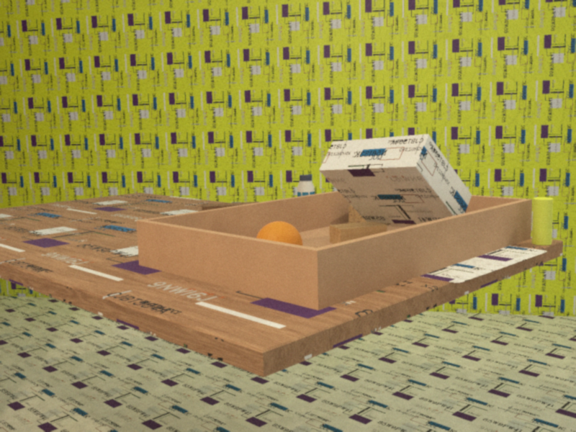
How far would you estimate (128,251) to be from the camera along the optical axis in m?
1.199

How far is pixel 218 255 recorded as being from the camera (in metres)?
0.933

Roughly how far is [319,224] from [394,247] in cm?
47.8

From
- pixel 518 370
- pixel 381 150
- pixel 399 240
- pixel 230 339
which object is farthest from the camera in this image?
pixel 518 370

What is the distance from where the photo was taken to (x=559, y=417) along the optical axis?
2.287 metres

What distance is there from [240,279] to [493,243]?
18.69 inches

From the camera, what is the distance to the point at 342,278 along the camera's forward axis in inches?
32.88

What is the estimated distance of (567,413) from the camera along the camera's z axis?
2.313m

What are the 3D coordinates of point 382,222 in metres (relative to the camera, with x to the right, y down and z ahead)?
(0.179, 0.012, 1.233)

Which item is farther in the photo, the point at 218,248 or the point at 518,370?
the point at 518,370

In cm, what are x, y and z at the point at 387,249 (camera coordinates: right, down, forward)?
(13.7, 4.6, 90.0)

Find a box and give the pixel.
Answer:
(396, 179)

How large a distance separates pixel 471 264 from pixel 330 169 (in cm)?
28.9

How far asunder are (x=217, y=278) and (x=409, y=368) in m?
2.000

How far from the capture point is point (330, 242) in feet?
4.001

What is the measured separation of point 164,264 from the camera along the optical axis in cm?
103.2

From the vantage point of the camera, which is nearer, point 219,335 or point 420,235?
point 219,335

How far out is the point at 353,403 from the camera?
243.5 centimetres

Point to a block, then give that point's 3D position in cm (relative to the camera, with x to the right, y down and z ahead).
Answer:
(355,231), at (12.2, 2.8, 118.5)

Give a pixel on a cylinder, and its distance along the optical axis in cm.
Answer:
(542, 221), 115.9 cm
